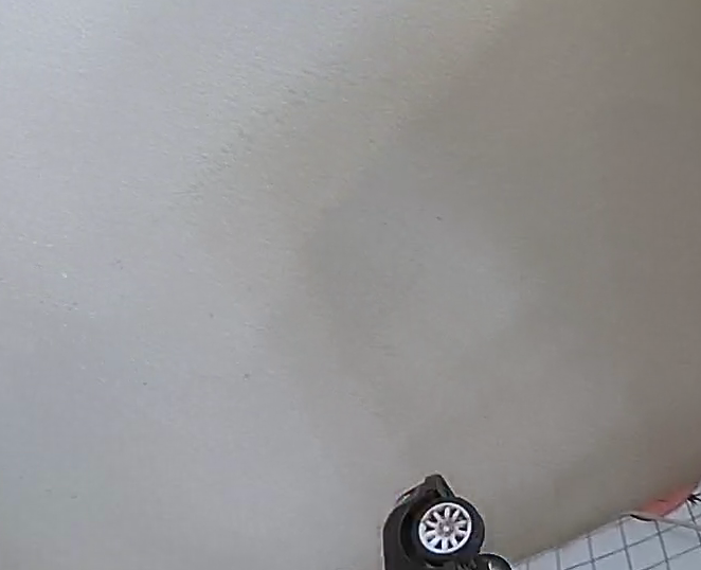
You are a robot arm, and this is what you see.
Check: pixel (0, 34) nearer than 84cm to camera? Yes.
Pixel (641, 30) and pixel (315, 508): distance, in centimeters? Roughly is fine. 52cm.
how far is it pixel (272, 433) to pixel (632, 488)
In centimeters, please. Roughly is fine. 34cm.
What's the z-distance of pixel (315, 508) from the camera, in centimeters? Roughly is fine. 63cm.
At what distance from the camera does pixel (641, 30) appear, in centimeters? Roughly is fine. 41cm.
